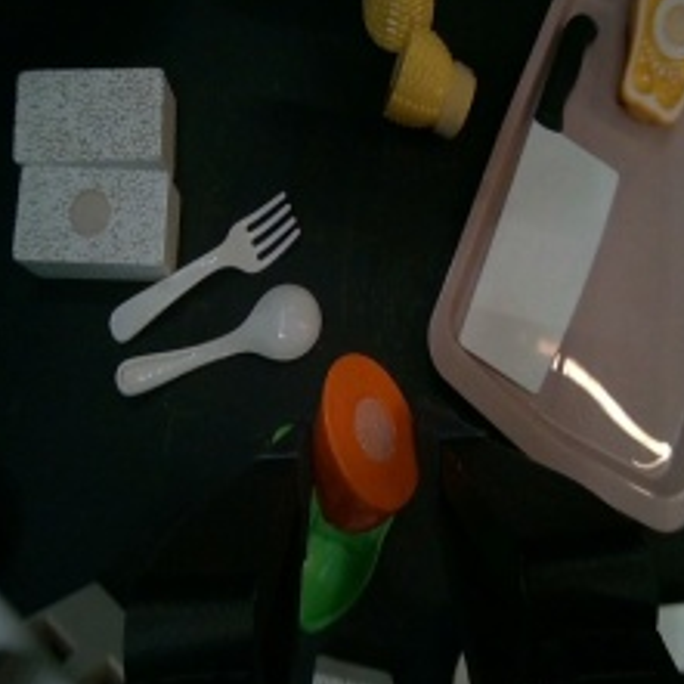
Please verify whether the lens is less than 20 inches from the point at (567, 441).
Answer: yep
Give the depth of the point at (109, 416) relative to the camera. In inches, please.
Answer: 8.6 inches
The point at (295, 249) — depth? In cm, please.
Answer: 22.7 centimeters
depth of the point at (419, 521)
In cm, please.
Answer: 21.6 centimeters
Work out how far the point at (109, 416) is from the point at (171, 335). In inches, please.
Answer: 1.5 inches
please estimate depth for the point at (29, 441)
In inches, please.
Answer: 8.5 inches
